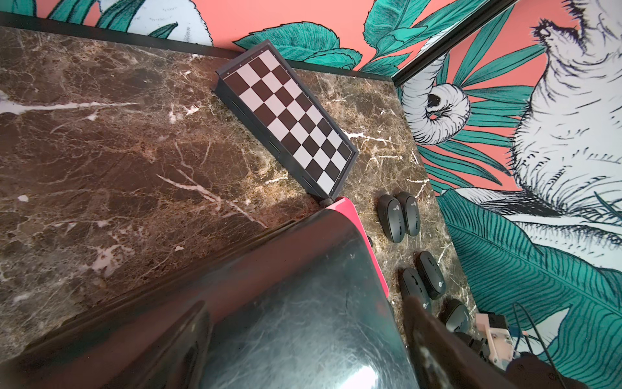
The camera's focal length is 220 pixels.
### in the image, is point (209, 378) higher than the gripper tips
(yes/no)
No.

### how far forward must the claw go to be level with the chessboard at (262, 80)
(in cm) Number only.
30.9

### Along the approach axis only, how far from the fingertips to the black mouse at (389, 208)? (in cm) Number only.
31.5

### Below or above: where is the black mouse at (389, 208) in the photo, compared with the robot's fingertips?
Above.

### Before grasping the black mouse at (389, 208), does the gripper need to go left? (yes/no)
No.

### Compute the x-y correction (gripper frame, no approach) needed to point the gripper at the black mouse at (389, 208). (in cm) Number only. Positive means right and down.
[17.2, 14.5]

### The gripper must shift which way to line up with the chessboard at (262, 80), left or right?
left

